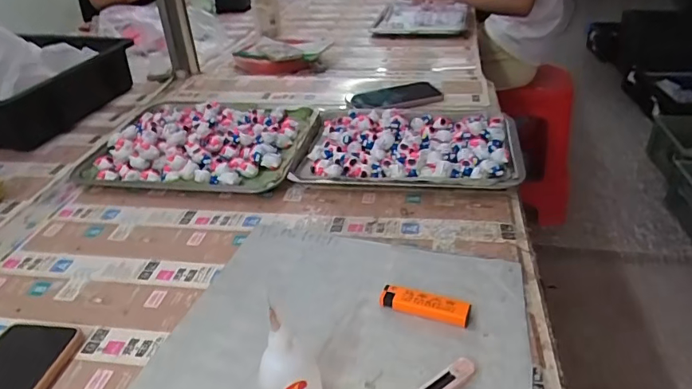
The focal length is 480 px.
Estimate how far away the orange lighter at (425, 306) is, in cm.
43.8
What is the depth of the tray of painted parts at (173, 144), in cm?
74.1
